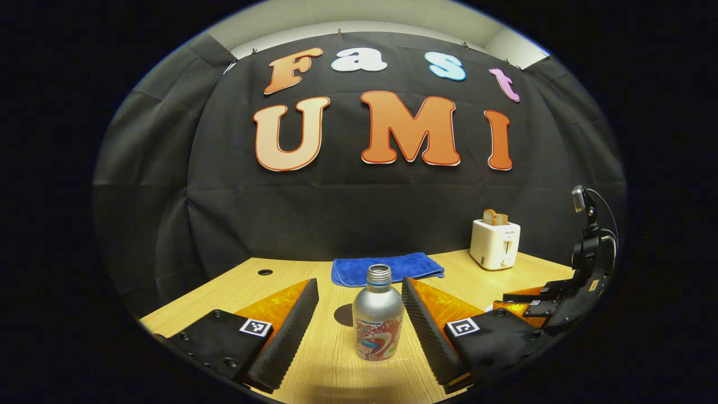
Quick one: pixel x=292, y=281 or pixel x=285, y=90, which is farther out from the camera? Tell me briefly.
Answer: Ranking pixel x=285, y=90 and pixel x=292, y=281 by depth, the farther comes out as pixel x=285, y=90.
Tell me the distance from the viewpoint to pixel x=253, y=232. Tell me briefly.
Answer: In camera coordinates, pixel x=253, y=232 has a depth of 59.5 cm.
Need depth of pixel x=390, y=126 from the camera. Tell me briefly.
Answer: Pixel x=390, y=126 appears at a camera distance of 53.6 cm.
